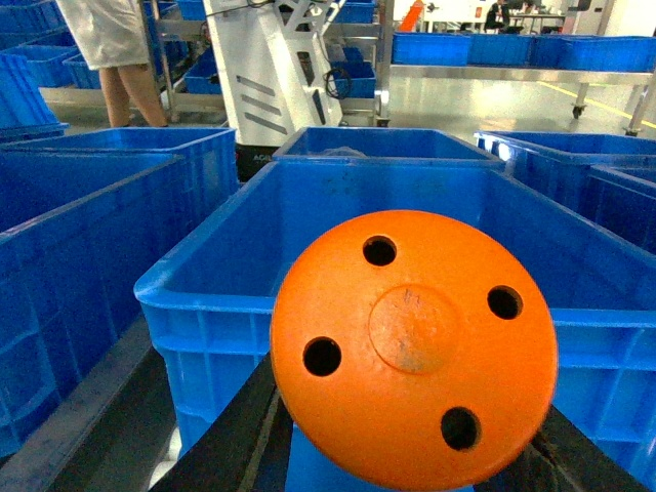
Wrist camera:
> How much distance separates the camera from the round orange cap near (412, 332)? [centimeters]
approximately 6 centimeters
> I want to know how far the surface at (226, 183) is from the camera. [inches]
approximately 38 inches
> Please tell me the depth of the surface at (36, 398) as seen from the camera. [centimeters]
approximately 32 centimeters
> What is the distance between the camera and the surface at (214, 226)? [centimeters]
approximately 32 centimeters
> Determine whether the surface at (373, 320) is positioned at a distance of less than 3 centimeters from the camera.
no
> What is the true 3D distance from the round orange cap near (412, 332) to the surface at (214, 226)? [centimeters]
approximately 28 centimeters
